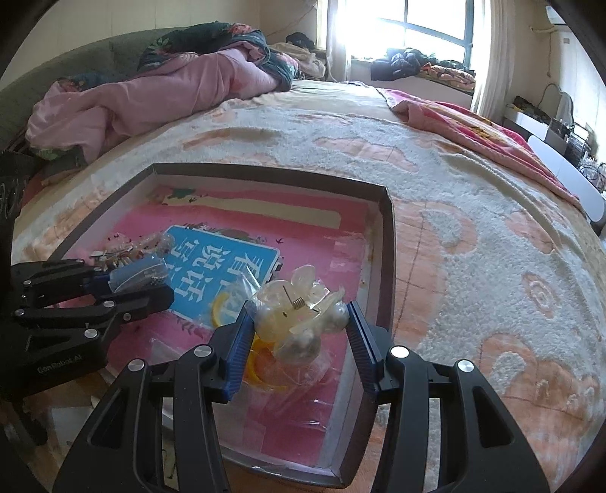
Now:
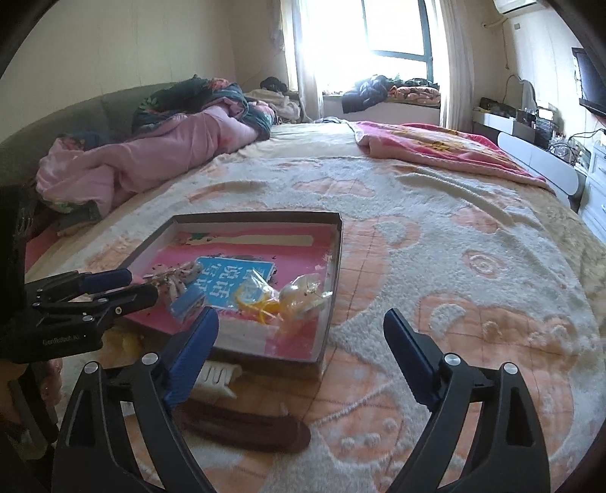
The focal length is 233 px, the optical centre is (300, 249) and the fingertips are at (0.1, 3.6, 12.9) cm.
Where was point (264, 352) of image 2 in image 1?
[241, 444]
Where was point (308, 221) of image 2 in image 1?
[335, 191]
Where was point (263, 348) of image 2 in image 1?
[239, 437]
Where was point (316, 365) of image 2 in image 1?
[337, 487]
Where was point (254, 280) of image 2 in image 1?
[242, 284]
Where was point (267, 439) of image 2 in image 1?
out of view
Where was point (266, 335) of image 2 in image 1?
[250, 402]
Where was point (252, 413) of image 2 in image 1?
out of view
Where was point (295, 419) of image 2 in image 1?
out of view
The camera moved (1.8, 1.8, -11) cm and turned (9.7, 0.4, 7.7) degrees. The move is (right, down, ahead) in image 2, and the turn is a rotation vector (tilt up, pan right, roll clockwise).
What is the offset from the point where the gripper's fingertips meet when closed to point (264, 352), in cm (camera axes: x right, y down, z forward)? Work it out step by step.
In image 1: (241, 444)
Lens distortion: too large to triangulate
Estimated depth ≈ 18.1 cm
Right of the camera ≈ -3.0 cm
Down from the camera ≈ 8.6 cm
From the fingertips = (right, down, depth) - fingertips = (-3.0, 8.6, 18.1) - (0.1, 3.6, 12.9) = (-3.1, 5.0, 5.2) cm
Is that point where the fingertips would close? no
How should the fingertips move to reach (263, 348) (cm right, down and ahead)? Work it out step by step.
In image 1: (239, 437)
Lens distortion: too large to triangulate
Estimated depth ≈ 18.2 cm
Right of the camera ≈ -3.1 cm
Down from the camera ≈ 8.3 cm
From the fingertips = (right, down, depth) - fingertips = (-3.1, 8.3, 18.2) - (0.1, 3.6, 12.9) = (-3.2, 4.7, 5.3) cm
Is that point where the fingertips would close? no
